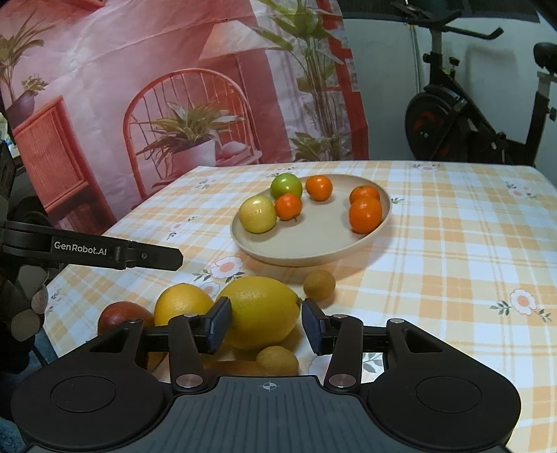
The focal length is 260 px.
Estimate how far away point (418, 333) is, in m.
0.075
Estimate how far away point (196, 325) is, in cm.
9.9
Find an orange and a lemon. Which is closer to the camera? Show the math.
Orange: at (318, 186), depth ≈ 34.3 cm
Lemon: at (265, 308), depth ≈ 13.8 cm
Comparison: 13.8 < 34.3
Closer to the camera: lemon
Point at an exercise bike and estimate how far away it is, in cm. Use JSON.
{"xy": [445, 124], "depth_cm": 91.9}
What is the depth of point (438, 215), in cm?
26.4
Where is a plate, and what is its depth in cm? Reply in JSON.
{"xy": [320, 236], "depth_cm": 29.0}
